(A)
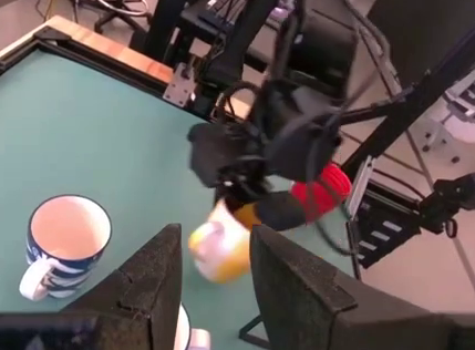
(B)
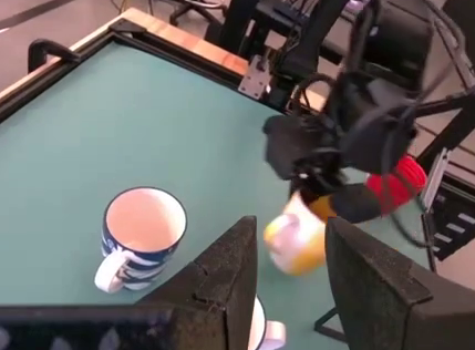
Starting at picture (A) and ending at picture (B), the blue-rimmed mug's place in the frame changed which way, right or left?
right
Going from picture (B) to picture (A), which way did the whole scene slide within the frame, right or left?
left
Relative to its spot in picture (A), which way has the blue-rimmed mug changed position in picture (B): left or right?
right
